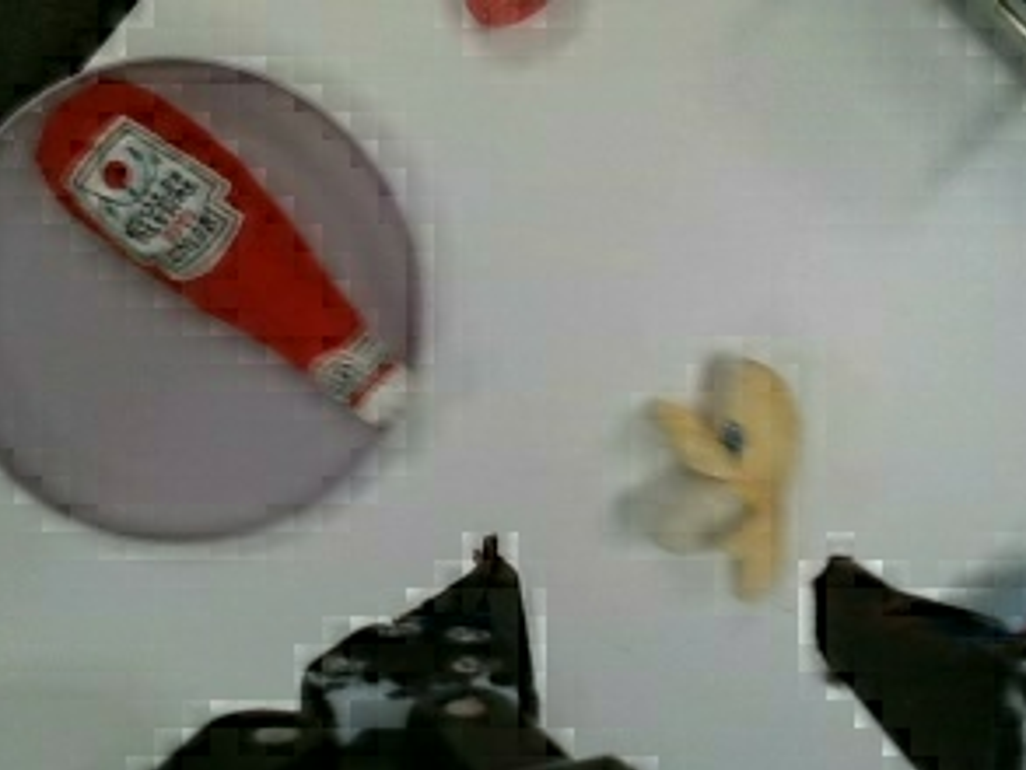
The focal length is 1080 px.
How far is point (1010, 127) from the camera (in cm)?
60.0
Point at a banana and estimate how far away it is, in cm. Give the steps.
Position in the image: (723, 463)
Endpoints: (698, 548), (749, 358)
Apparent size = sqrt((749 - 698)**2 + (548 - 358)**2) = 197 px
Physical size ~ 10.7 cm
Depth = focal length * physical size / apparent size = 1080 * 10.7 / 197 = 58.7 cm
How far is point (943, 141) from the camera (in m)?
0.598
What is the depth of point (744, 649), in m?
0.586
